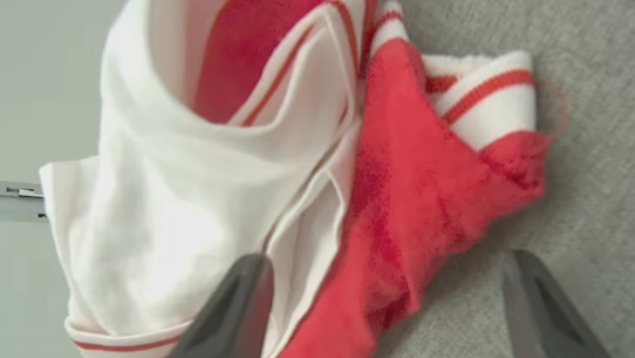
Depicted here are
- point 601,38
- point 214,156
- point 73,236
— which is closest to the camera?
point 601,38

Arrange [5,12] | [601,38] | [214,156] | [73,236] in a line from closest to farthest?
1. [601,38]
2. [214,156]
3. [73,236]
4. [5,12]

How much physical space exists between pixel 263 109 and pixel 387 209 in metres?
0.04

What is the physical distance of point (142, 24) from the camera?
0.13 metres

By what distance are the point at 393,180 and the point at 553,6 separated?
4.4 cm

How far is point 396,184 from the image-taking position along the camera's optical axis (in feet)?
0.38

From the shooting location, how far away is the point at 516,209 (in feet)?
0.34

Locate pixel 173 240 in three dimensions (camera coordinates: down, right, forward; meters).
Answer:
(0.016, -0.036, 0.151)

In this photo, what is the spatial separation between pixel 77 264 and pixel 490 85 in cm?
12.9

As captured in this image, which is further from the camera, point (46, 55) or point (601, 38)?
point (46, 55)

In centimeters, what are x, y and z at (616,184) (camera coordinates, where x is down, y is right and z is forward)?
(0.1, 5.1, 9.5)

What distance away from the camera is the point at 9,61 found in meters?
0.73

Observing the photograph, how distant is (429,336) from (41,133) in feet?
2.55

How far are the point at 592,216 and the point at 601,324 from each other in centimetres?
2.0

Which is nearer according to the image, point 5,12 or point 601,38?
point 601,38

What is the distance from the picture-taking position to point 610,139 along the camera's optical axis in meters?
0.10

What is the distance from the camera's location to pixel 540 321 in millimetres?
85

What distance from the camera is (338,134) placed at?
128mm

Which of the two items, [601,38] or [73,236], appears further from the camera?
[73,236]

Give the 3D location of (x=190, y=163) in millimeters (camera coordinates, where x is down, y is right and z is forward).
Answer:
(-3, -28, 133)

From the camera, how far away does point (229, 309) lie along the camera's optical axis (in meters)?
0.09

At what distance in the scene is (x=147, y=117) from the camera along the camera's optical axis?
13.2 cm
